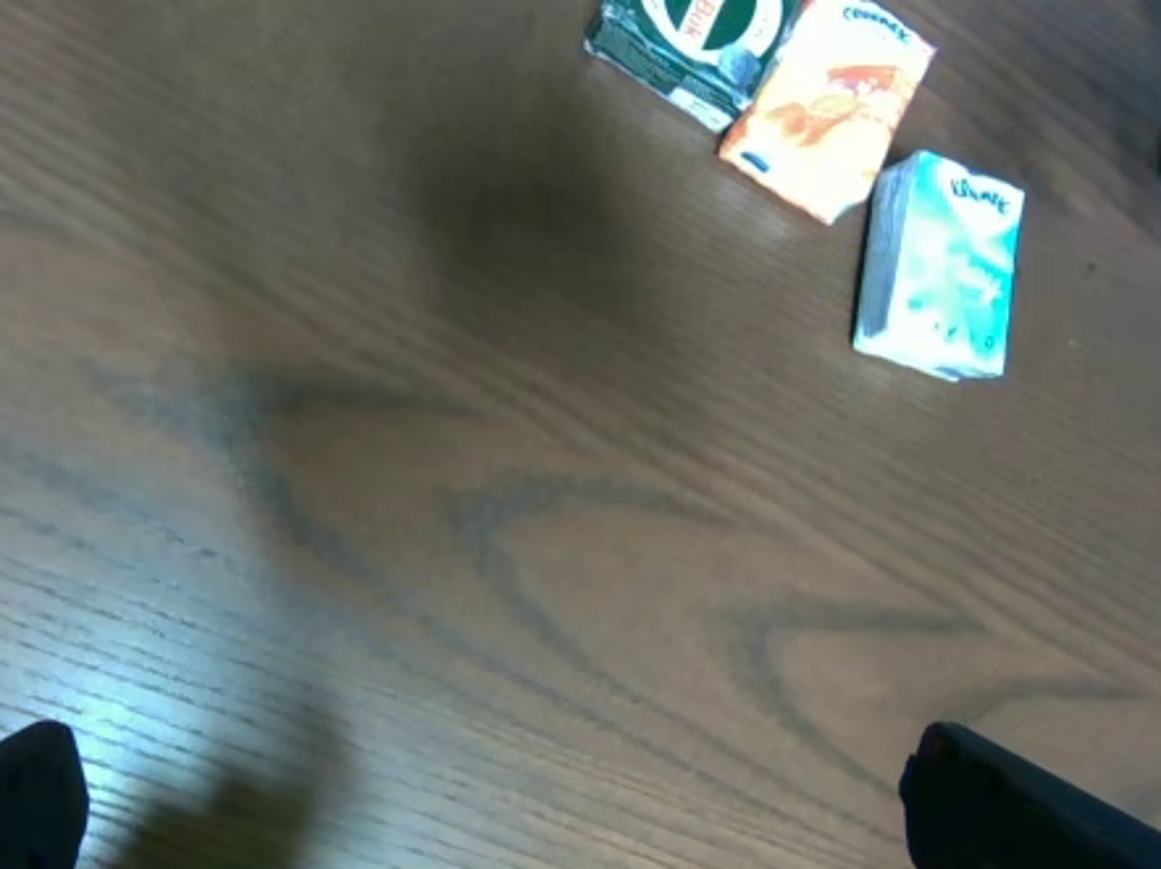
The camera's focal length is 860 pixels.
Horizontal move in the image needed to bring the snack packet at (x=933, y=318) to the green packet at (x=694, y=48): left.
Toward the snack bag at (x=810, y=135), the snack packet at (x=933, y=318) needs a camera-frame move of 4.8 centimetres to the left, 6.2 centimetres up and 1.0 centimetres back.
In image terms, the vertical direction the green packet at (x=694, y=48) must move to reach the snack packet at (x=933, y=318) is down.
